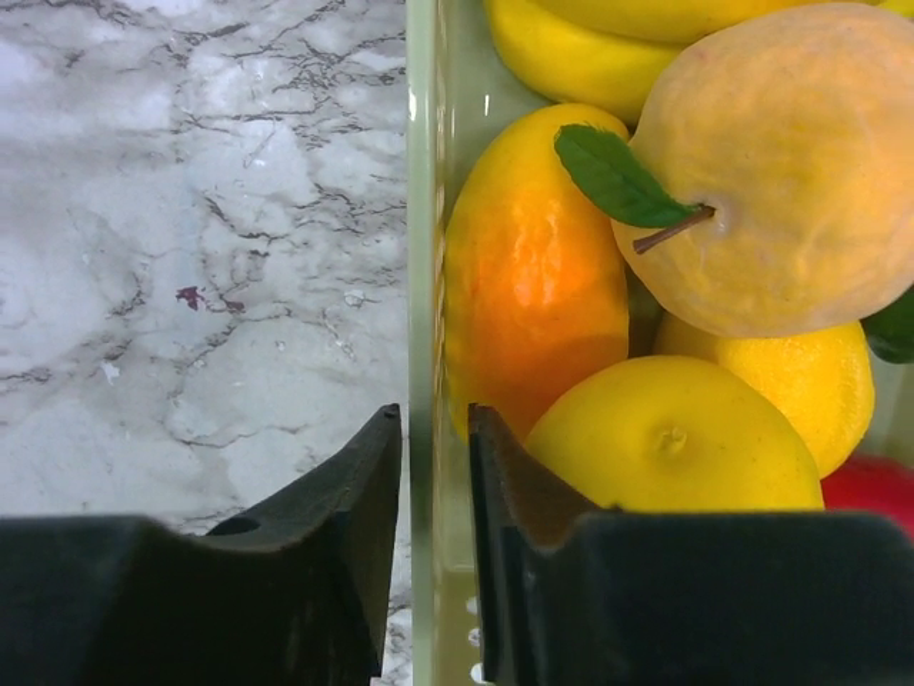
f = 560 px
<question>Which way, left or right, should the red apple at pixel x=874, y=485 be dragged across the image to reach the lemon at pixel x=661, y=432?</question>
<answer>Left.</answer>
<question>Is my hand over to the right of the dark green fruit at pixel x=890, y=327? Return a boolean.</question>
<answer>False</answer>
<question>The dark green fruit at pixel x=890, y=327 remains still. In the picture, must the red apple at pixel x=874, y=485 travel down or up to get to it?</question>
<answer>Up.</answer>
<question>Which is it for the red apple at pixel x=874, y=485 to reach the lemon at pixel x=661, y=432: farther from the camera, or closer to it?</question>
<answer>Closer.</answer>
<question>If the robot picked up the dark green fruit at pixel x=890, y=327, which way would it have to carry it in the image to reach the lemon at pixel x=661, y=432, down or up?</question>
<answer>Down.</answer>
